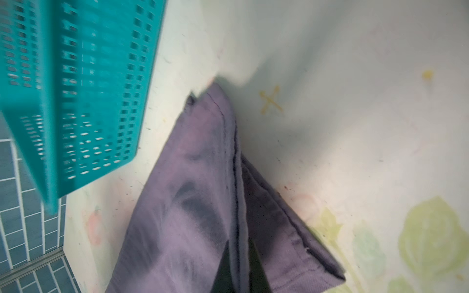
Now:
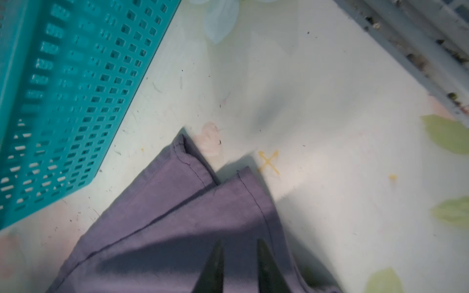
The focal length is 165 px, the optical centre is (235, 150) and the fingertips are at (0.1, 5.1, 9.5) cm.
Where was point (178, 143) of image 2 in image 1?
[187, 104]
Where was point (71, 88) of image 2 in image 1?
[95, 75]
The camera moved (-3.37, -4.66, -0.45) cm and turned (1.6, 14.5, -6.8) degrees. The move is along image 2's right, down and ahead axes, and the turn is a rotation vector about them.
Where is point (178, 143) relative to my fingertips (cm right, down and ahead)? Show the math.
Same point in image 1: (187, 104)
Lens distortion: small
Without the rotation = (187, 104) rotated by (-1.6, -14.5, 6.8) degrees = (144, 96)
Parallax in y = 96 − 143 = -47 px
Pixels from centre = 96 − 150 = -54 px
Depth = (focal length × move down − pixels from centre × move ahead) / parallax = (165 × (-4.66) − (-54) × (-0.45)) / (-47) = (-768.9 − 24.3) / (-47) = -793.2 / (-47) = 16.9 cm
Right of the camera = (x − centre x) × depth / focal length = (178 − 235) × 16.9 / 165 = -5.8 cm
Down from the camera = (y − centre y) × depth / focal length = (143 − 150) × 16.9 / 165 = -0.7 cm
Offset = (right, down, depth) − fingertips = (-5.8, -0.7, 16.9) − (0.1, 5.1, 9.5) = (-5.9, -5.8, 7.4) cm
Would closing now pinch that exact spot? no
